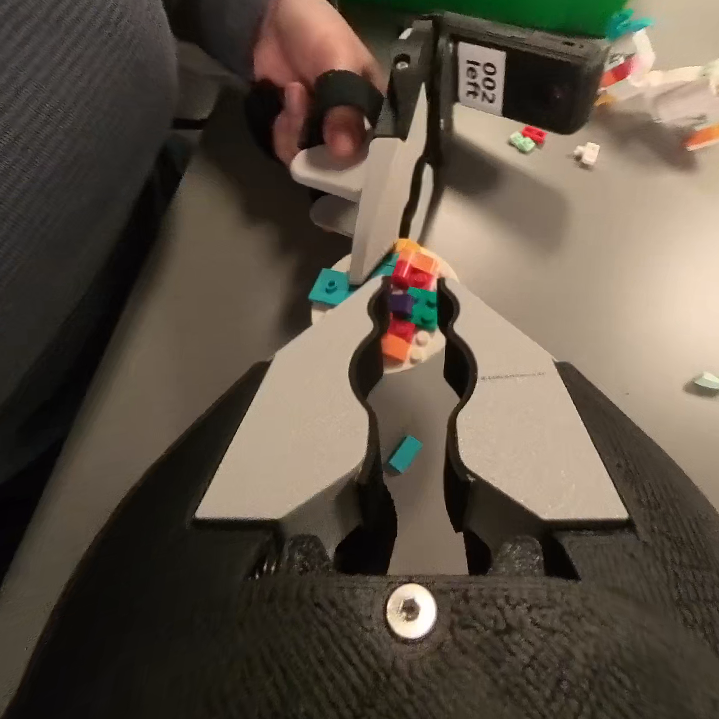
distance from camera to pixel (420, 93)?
Depth: 18.1 cm.
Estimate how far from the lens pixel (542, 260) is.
Estimated at 23.2 cm.
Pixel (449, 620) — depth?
Depth: 5.2 cm.
